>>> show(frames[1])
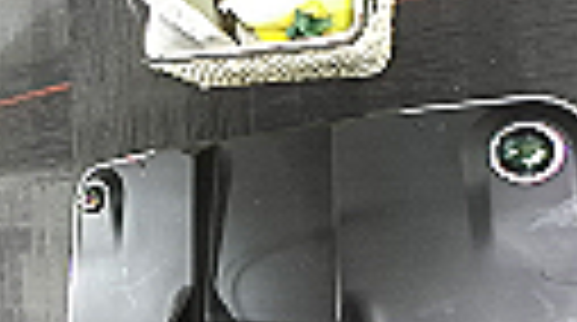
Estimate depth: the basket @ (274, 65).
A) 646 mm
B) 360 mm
A) 646 mm
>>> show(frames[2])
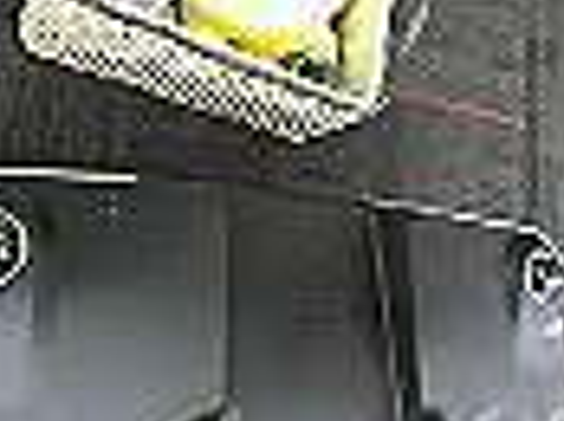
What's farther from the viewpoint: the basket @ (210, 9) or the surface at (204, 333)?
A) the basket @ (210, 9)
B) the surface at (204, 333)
A) the basket @ (210, 9)
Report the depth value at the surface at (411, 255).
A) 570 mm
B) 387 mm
A) 570 mm
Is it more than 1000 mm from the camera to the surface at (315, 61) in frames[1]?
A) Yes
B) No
B) No
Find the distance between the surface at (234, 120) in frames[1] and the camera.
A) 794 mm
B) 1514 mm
A) 794 mm
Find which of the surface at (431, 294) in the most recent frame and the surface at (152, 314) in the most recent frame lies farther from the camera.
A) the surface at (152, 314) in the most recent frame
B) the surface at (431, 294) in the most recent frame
B) the surface at (431, 294) in the most recent frame
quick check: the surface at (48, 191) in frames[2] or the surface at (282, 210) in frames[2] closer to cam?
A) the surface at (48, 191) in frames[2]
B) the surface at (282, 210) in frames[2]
A) the surface at (48, 191) in frames[2]
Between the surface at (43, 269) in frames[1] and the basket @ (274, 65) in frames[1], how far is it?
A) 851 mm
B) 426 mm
A) 851 mm
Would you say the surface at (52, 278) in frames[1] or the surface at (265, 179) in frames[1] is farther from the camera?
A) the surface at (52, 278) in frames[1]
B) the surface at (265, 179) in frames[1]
A) the surface at (52, 278) in frames[1]
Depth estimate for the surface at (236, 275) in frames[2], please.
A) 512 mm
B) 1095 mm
A) 512 mm
